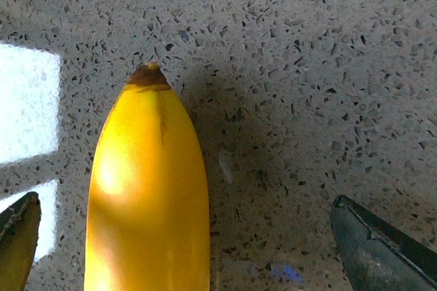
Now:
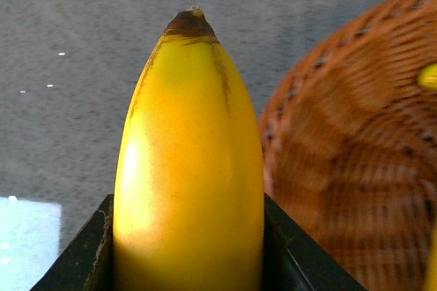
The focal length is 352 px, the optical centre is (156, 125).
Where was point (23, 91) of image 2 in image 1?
out of view
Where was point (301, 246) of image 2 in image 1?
on the gripper
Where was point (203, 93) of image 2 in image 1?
moved
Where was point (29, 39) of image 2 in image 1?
out of view
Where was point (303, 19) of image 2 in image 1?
out of view
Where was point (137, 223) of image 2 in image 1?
moved
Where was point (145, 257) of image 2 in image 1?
moved
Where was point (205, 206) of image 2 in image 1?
moved
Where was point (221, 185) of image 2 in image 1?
moved
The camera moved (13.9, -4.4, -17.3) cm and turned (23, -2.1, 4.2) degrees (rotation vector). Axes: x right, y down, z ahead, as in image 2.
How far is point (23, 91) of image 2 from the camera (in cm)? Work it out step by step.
Same point in image 1: out of view, so can't triangulate
Estimated depth ~ 33.0 cm
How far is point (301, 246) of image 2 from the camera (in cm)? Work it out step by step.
Same point in image 1: it moves with the camera, so can't triangulate
Estimated depth ~ 7.5 cm
